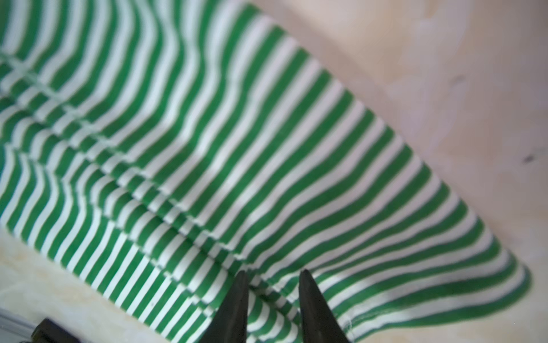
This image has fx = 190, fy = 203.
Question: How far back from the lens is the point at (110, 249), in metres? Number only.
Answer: 0.127

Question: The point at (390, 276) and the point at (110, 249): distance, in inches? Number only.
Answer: 6.7

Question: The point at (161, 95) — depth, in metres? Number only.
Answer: 0.076

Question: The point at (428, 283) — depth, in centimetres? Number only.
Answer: 9.5

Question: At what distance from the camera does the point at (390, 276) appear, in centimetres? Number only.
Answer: 9.7

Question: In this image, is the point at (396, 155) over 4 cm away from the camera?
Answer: Yep

